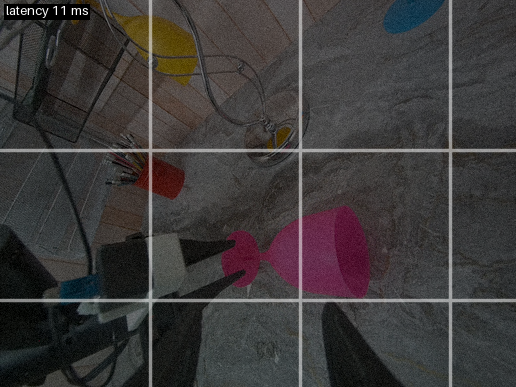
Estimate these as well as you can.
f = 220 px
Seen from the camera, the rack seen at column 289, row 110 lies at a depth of thirty-eight centimetres.
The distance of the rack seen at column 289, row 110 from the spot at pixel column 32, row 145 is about seventy-four centimetres.
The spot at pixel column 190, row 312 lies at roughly nine centimetres from the camera.
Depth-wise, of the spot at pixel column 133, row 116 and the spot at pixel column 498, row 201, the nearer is the spot at pixel column 498, row 201.
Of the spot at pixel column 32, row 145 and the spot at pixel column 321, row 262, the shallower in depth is the spot at pixel column 321, row 262.
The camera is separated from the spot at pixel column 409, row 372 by nineteen centimetres.
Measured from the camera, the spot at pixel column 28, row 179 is fifty-six centimetres away.
